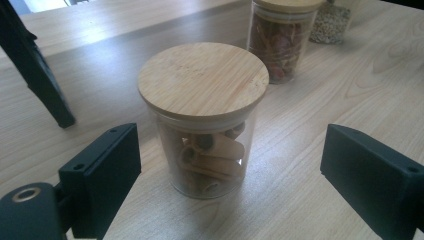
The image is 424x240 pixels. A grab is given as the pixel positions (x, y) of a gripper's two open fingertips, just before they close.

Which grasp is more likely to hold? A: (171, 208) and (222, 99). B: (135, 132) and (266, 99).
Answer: B

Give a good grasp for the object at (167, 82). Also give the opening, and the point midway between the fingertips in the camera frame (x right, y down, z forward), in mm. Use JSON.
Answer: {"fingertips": [[131, 116], [275, 111]], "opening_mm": 89, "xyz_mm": [-4, -3, 134]}

